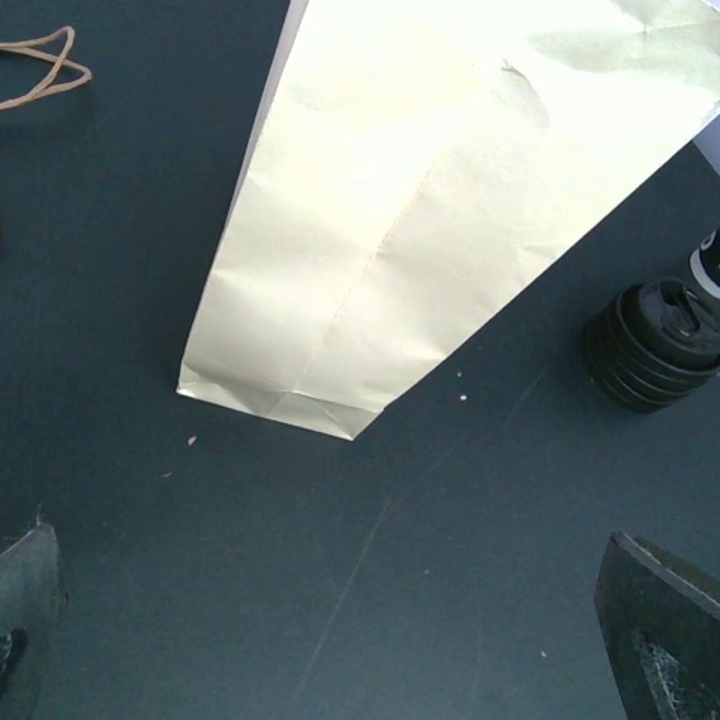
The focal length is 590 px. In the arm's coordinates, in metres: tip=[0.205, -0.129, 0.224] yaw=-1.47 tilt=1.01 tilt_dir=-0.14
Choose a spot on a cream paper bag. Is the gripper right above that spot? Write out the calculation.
Cream paper bag: at (441, 143)
Going straight down, the gripper lands at: (166, 651)
Gap right in the picture ~ 0.037 m
Gap up in the picture ~ 0.128 m
Picture right, in the arm's axes = (cos(yaw), sin(yaw)) = (cos(-1.47), sin(-1.47)) = (0.101, -0.995)
Picture up, in the arm's axes = (-sin(yaw), cos(yaw)) = (0.995, 0.101)
Move = gap right * picture right + gap up * picture up = 0.037 * (0.101, -0.995) + 0.128 * (0.995, 0.101) = (0.131, -0.024) m
New position = tip + move = (0.205, -0.129) + (0.131, -0.024) = (0.336, -0.153) m
Length of the move = sqrt(0.131**2 + (-0.024)**2) = 0.133 m
Lined up (within 0.02 m)? 0.133 >= 0.02, so no
